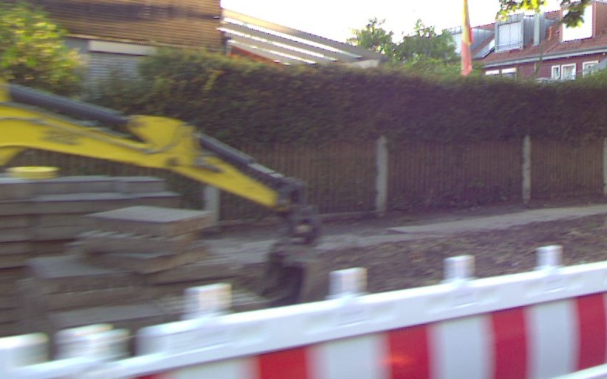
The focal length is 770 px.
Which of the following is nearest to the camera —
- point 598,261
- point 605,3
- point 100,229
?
point 100,229

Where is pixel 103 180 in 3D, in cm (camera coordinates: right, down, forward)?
(-135, -7, 560)

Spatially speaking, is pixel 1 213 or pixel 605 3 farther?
pixel 605 3

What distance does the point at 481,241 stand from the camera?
8.33m

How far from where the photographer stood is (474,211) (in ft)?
39.3

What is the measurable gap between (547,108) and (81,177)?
9.76m

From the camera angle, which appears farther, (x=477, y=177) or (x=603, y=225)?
(x=477, y=177)

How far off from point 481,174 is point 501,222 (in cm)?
297

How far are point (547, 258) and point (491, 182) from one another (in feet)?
17.9

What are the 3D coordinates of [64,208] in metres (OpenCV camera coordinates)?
(-1.47, 0.10, 5.18)

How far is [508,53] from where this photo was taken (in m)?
42.1

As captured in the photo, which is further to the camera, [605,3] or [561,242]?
[605,3]

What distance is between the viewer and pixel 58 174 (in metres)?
5.70

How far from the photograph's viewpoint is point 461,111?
12.1 metres

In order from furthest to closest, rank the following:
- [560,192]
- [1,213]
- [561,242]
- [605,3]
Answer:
[605,3] → [560,192] → [561,242] → [1,213]

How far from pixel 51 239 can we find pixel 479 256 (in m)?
4.09

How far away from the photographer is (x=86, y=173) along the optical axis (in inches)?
226

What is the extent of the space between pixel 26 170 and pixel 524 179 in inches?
371

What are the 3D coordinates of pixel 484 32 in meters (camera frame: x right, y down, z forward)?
(11.51, -9.60, 47.37)

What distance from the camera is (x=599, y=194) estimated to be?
555 inches

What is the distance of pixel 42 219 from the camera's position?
5134 mm

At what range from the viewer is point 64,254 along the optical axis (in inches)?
177

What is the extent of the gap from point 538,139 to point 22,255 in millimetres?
10007
